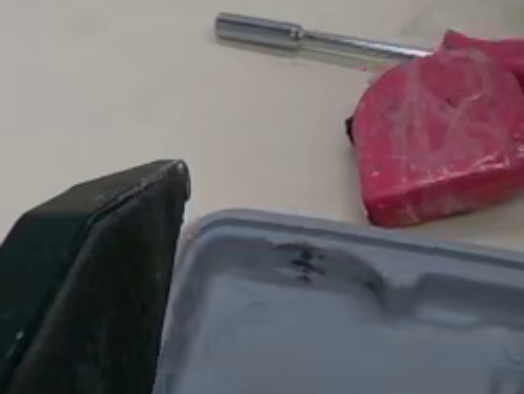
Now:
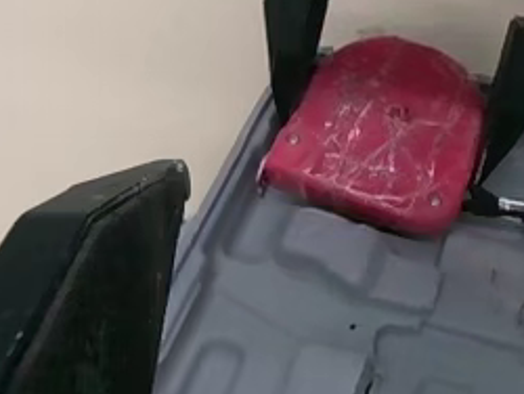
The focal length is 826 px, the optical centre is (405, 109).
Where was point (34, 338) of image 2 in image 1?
on the gripper
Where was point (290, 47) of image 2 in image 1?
moved
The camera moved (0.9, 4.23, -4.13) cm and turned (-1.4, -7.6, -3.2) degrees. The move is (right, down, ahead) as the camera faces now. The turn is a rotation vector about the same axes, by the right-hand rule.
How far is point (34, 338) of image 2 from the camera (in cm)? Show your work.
In image 1: it moves with the camera, so can't triangulate
Depth by eye ≈ 6.0 cm
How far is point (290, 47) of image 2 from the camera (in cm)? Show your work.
In image 1: it moved, so can't triangulate
Depth by eye ≈ 24.4 cm
